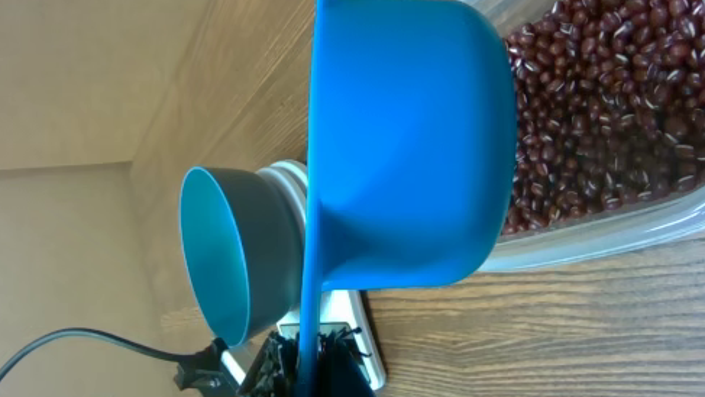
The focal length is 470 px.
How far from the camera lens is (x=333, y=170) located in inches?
3.59

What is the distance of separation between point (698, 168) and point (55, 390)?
105.4 centimetres

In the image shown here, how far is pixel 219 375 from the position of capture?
328 mm

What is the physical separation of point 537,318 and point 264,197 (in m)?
0.221

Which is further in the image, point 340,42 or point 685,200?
point 685,200

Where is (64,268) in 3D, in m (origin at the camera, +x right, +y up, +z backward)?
(-0.587, -0.143, -0.914)

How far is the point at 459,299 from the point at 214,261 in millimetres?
272

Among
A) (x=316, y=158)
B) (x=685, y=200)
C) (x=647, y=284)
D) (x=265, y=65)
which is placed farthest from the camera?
(x=265, y=65)

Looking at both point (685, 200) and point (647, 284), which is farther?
point (647, 284)

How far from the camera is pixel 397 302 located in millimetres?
379

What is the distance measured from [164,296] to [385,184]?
1016 mm

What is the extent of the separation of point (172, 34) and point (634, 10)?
602mm

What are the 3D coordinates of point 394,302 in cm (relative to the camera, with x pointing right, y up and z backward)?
(3.3, -8.3, -38.1)

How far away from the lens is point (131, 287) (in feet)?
3.307

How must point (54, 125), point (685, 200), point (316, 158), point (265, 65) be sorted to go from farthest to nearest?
point (54, 125) → point (265, 65) → point (685, 200) → point (316, 158)

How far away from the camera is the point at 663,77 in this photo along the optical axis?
0.584 ft

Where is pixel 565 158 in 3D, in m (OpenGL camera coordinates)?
(0.095, 0.018, -0.218)

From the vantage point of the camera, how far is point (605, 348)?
25.1 centimetres

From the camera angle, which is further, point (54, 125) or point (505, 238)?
point (54, 125)

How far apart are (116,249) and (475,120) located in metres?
1.062

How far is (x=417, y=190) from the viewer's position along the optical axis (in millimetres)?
94

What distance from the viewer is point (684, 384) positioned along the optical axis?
8.85 inches

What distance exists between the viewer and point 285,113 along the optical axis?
47.8cm
